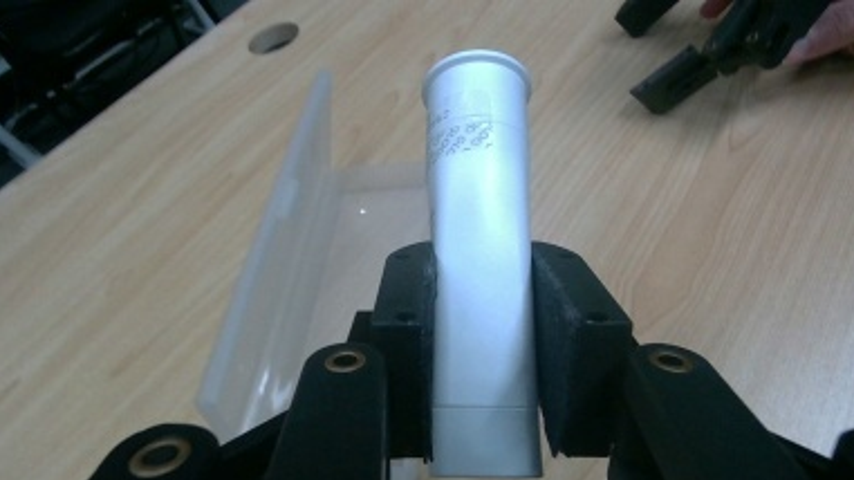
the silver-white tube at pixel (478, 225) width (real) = 1.9 centimetres.
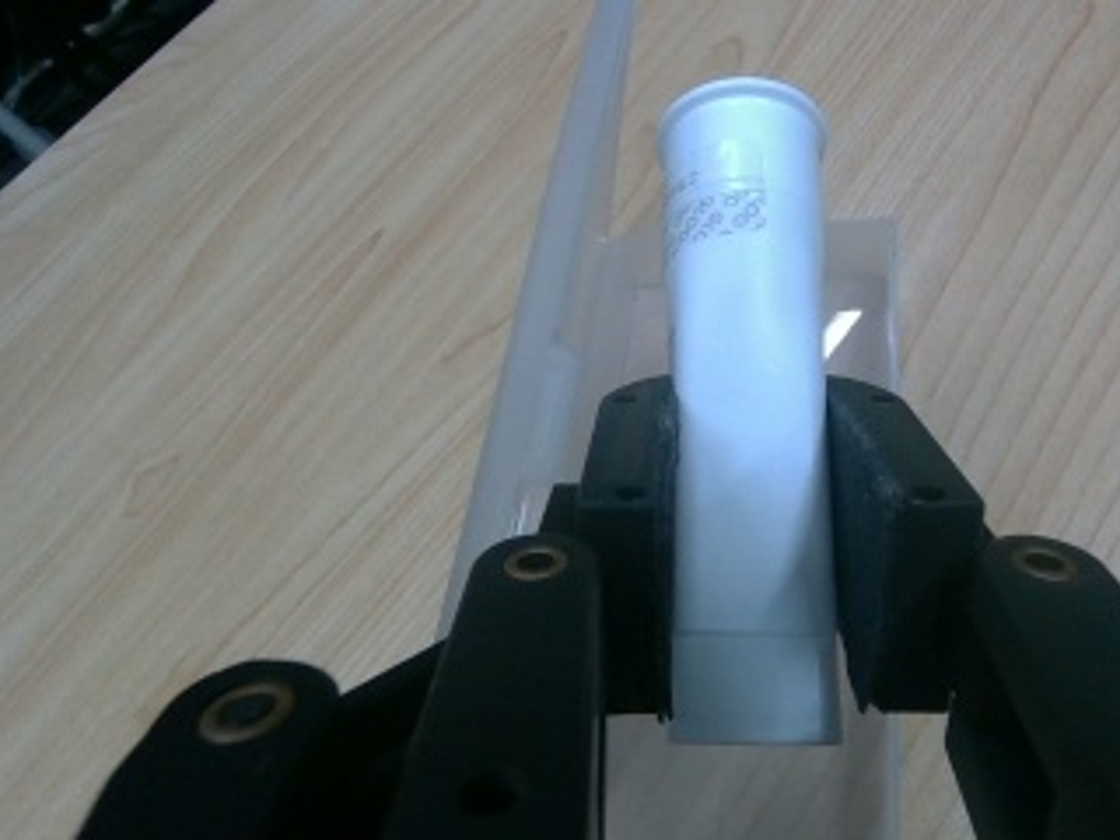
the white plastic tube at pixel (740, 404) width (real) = 1.9 centimetres.
